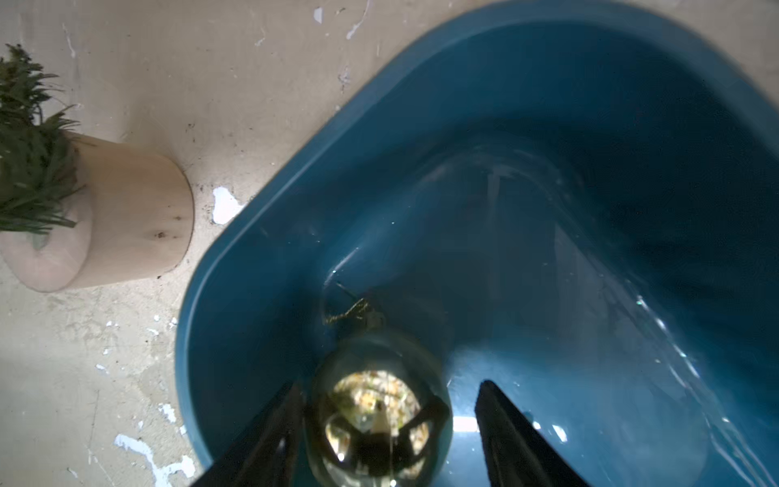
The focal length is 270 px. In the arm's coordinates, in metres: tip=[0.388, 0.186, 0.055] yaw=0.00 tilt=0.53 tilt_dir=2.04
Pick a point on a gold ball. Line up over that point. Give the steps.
Gold ball: pixel (377, 418)
Where the gripper would land: (389, 398)
Error right in the image ≈ -0.001 m
Error up in the image ≈ 0.000 m
Image right, in the arm's axes = (cos(yaw), sin(yaw)) = (cos(0.00), sin(0.00)) = (1.000, 0.000)
Image up, in the arm's axes = (-sin(yaw), cos(yaw)) = (0.000, 1.000)
Move = error right * image right + error up * image up = -0.001 * (1.000, 0.000) + 0.000 * (0.000, 1.000) = (-0.001, 0.000) m
Goal = tip + move = (0.388, 0.186) + (-0.001, 0.000) = (0.387, 0.186) m
Distance to move = sqrt((-0.001)^2 + 0.000^2) = 0.001 m
Lined up to begin with (within 0.02 m)? 0.001 < 0.02, so yes
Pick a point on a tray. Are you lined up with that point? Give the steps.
Tray: pixel (295, 203)
Where the gripper would land: (389, 398)
Error right in the image ≈ -0.026 m
Error up in the image ≈ 0.062 m
Image right, in the arm's axes = (cos(yaw), sin(yaw)) = (cos(0.00), sin(0.00)) = (1.000, 0.000)
Image up, in the arm's axes = (-sin(yaw), cos(yaw)) = (0.000, 1.000)
Move = error right * image right + error up * image up = -0.026 * (1.000, 0.000) + 0.062 * (0.000, 1.000) = (-0.026, 0.062) m
Goal = tip + move = (0.388, 0.186) + (-0.026, 0.062) = (0.362, 0.248) m
Distance to move = sqrt((-0.026)^2 + 0.062^2) = 0.067 m
Lined up (within 0.02 m)? 0.067 >= 0.02, so no
